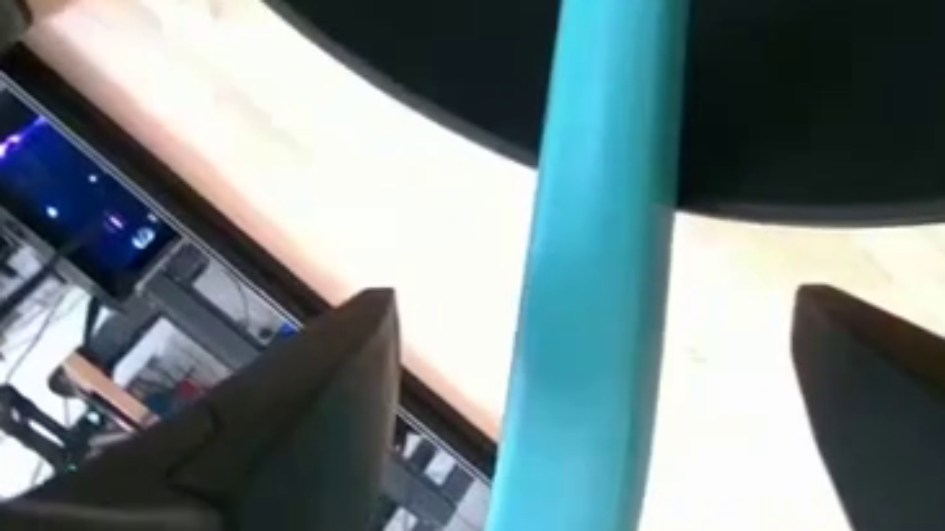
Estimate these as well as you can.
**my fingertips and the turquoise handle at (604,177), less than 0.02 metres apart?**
No

